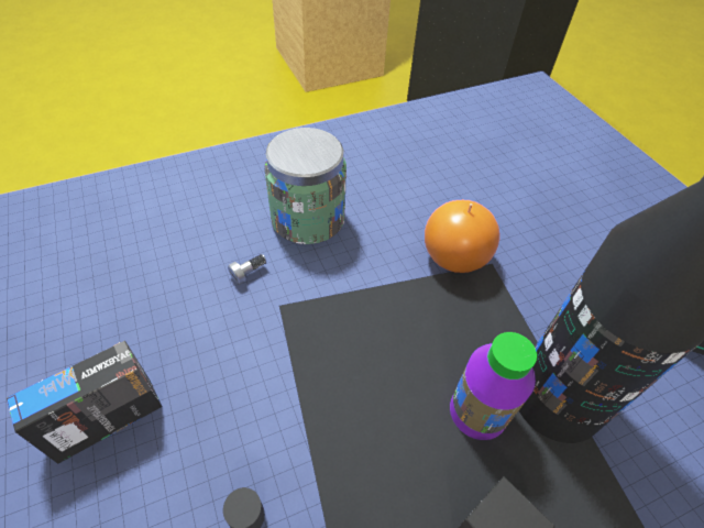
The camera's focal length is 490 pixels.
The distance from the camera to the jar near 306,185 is 18.3 inches.
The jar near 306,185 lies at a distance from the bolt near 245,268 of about 4.1 inches.
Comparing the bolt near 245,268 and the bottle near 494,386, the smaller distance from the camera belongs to the bottle.
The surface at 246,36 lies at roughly 90.1 inches from the camera.
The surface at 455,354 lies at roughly 17.9 inches from the camera.
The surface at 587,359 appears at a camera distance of 12.7 inches.
